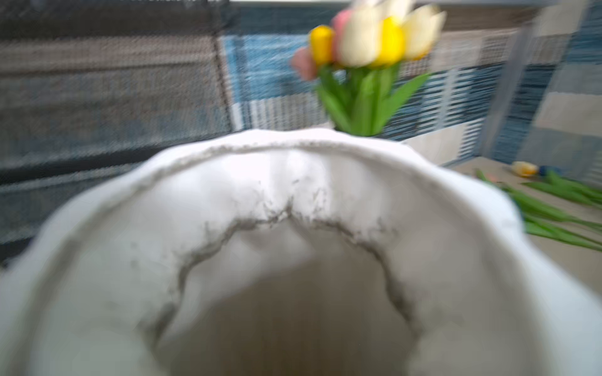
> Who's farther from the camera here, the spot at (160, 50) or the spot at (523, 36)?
the spot at (523, 36)
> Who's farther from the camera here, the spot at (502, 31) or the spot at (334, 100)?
the spot at (502, 31)
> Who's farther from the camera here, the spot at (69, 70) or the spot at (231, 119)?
the spot at (231, 119)
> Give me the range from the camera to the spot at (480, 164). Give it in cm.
63.6 cm
